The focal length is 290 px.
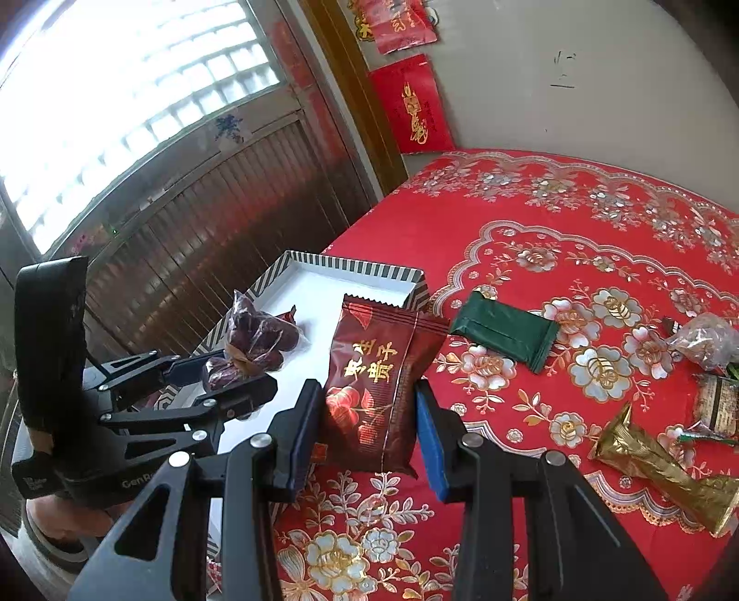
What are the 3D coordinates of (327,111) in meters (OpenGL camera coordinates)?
(-0.094, 0.487, -0.563)

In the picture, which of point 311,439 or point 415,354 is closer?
point 311,439

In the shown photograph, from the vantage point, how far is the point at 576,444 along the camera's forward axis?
0.477ft

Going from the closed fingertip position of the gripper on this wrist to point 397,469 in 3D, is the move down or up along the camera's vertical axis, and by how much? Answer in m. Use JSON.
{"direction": "down", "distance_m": 0.025}

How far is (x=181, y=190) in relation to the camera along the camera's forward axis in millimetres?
408

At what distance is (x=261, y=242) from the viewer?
1.879 feet

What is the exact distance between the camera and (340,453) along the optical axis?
100 mm

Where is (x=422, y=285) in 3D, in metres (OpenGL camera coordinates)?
(0.053, 0.025, -0.264)

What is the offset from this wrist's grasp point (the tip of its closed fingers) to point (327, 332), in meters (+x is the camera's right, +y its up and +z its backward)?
(-0.043, 0.015, -0.176)

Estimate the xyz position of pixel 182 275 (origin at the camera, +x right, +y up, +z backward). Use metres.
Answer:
(-0.358, 0.072, -0.468)

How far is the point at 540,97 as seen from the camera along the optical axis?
0.358m

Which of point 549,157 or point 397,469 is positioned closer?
point 397,469

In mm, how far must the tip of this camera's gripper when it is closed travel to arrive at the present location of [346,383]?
22

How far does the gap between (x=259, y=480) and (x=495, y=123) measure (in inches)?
26.95

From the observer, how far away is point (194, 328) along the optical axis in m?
0.514

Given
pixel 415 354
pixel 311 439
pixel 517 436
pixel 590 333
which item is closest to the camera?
pixel 311 439

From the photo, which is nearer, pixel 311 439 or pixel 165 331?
pixel 311 439

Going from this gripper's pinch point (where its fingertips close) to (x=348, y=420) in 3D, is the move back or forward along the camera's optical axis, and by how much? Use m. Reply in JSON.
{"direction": "back", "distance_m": 0.026}

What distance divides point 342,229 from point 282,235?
0.584ft

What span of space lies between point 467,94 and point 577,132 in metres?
0.252

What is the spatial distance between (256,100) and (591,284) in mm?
652

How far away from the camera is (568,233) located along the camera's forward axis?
27.8 cm

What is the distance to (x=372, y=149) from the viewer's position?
654mm

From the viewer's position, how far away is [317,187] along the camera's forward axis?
0.628 meters

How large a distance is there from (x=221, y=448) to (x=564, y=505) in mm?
296

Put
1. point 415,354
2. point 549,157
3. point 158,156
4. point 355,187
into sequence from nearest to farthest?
1. point 415,354
2. point 158,156
3. point 549,157
4. point 355,187

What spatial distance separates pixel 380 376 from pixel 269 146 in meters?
0.584
